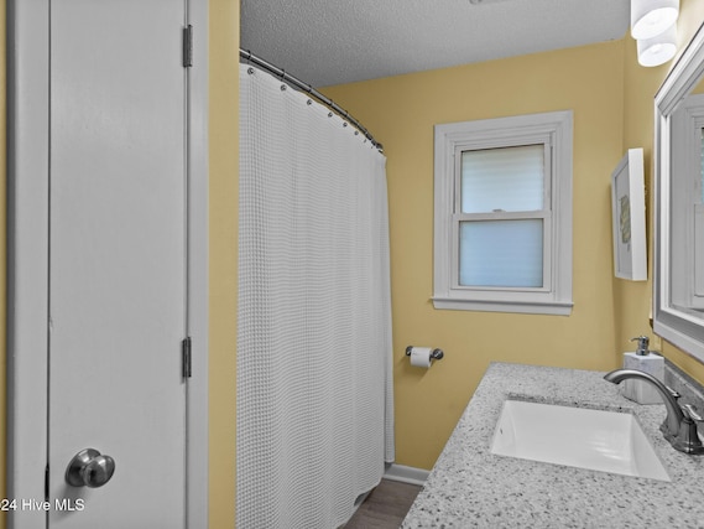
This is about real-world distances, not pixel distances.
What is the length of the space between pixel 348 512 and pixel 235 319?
1.34 meters

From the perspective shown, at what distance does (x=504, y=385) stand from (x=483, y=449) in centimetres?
64

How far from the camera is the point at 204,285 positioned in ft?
3.50

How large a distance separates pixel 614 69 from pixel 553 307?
4.29 ft

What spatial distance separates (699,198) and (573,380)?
0.91 m

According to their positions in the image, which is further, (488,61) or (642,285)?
(488,61)

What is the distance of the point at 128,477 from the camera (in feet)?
2.91

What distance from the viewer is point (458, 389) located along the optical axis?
2.42 metres

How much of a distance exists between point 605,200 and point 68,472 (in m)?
2.42

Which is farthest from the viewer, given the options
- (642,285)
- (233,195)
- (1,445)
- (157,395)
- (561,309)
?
(561,309)

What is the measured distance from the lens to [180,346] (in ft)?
3.32

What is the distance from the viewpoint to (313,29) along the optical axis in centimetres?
208

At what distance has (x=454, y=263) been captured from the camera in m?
2.47

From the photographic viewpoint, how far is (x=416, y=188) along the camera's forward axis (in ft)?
8.39

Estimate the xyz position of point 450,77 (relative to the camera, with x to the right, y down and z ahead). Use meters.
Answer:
(0.60, -1.14, 2.44)

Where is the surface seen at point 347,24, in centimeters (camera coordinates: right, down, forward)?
(-2, -120, 203)

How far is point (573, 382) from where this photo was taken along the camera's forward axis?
1.67m

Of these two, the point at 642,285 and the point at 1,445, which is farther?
the point at 642,285

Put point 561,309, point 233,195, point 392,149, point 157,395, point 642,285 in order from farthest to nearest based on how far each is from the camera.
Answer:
point 392,149 → point 561,309 → point 642,285 → point 233,195 → point 157,395

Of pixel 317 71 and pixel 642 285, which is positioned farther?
pixel 317 71

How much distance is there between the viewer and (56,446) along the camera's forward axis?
0.75 meters

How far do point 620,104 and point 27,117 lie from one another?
2.48 meters

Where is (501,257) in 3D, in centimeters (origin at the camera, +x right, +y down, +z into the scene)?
(90, -5, 241)
